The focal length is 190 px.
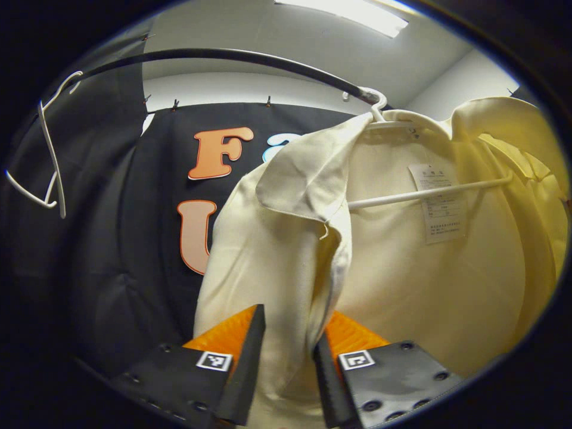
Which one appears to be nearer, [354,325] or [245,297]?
[354,325]

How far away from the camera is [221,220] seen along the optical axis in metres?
0.17

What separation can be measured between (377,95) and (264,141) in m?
0.68

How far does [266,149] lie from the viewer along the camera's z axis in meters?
0.79

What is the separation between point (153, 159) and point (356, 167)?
0.90 m

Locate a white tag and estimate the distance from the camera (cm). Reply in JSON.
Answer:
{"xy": [440, 202], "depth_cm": 14.0}

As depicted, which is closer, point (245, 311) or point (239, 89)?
point (245, 311)

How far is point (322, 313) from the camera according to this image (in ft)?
0.34

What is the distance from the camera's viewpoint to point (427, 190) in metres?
0.14

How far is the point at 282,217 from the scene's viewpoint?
0.15 meters

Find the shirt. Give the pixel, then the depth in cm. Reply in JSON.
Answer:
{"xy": [441, 268], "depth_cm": 13.7}

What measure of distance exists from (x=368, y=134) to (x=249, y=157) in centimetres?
66.5

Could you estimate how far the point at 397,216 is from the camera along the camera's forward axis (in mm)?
159

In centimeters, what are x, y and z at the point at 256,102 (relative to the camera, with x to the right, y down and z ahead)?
(-16.9, -73.1, 90.7)

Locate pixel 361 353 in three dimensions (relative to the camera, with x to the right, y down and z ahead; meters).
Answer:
(0.036, 0.075, 0.062)

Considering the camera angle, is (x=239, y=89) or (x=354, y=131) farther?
(x=239, y=89)

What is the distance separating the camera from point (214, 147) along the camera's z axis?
29.81 inches

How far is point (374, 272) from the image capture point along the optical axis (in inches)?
5.89

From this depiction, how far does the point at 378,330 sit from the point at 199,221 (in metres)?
0.67
